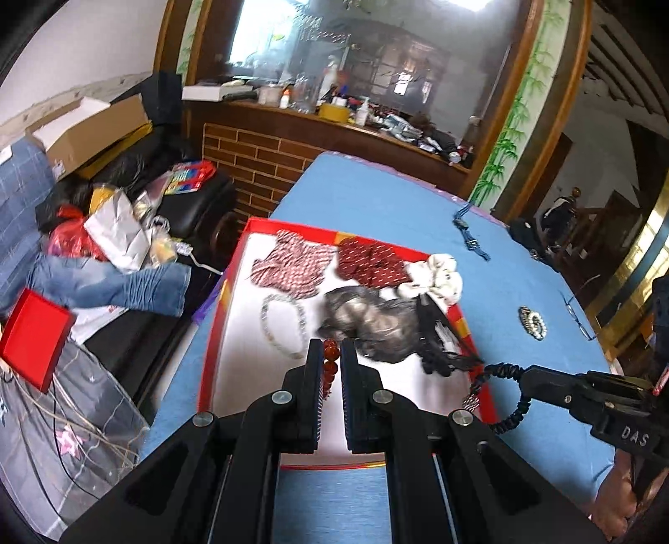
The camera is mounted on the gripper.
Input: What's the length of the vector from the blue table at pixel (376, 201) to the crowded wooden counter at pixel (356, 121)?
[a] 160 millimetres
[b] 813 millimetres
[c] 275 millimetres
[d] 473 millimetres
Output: [d] 473 millimetres
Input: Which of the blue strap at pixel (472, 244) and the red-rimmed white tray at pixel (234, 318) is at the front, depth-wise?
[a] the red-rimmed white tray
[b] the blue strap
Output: [a] the red-rimmed white tray
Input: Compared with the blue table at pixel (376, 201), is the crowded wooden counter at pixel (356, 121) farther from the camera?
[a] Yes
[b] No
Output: [a] Yes
